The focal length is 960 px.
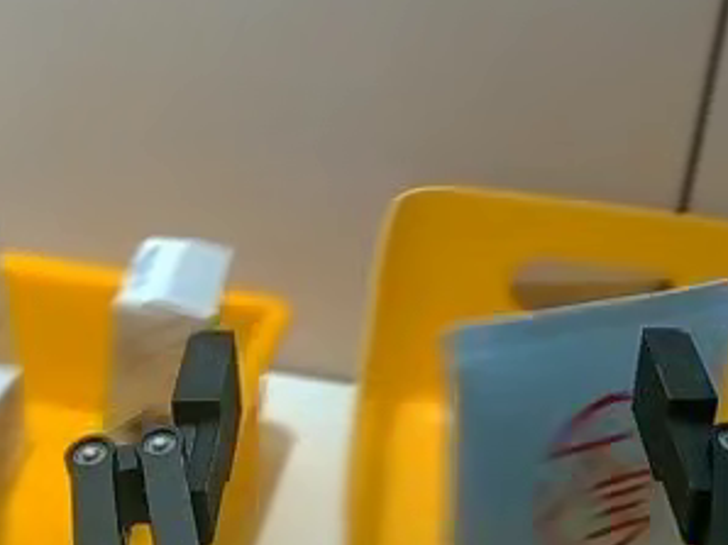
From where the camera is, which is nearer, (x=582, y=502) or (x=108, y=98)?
(x=582, y=502)

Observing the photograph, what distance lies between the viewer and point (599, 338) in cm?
19.2

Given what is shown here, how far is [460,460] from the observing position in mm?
192

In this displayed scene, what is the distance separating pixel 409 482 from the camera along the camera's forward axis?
1.425 feet

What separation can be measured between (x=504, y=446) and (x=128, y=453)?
7.5 centimetres

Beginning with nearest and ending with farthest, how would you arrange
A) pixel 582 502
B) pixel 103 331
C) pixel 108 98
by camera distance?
pixel 582 502, pixel 103 331, pixel 108 98

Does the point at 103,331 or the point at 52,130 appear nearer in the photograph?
the point at 103,331

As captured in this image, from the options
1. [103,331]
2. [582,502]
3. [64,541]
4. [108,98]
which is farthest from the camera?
[108,98]

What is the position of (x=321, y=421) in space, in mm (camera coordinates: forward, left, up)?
(479, 21, -71)

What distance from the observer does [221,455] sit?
157 millimetres

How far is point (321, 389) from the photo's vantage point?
20.01 inches

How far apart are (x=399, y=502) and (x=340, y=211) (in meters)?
0.143

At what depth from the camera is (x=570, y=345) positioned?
7.47 inches

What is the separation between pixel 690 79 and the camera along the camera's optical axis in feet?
1.421

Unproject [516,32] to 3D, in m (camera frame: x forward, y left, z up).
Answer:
(0.435, -0.071, 0.111)

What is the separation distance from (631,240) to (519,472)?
28.6 cm

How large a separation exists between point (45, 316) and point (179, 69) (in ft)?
0.432

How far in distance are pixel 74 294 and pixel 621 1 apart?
0.917 feet

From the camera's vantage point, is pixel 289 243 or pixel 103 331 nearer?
pixel 103 331

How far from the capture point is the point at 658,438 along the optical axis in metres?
0.158

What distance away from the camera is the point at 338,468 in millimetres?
448

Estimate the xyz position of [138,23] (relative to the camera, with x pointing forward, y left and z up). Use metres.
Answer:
(0.455, 0.109, 0.120)

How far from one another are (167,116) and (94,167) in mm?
49
